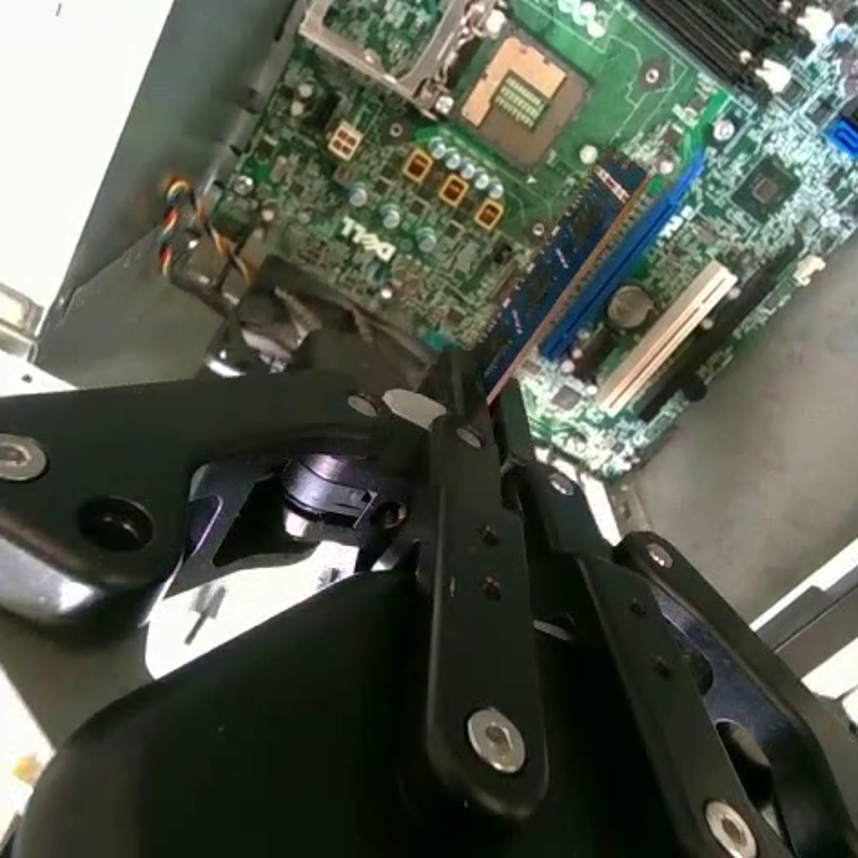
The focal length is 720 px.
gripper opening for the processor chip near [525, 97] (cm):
3.9
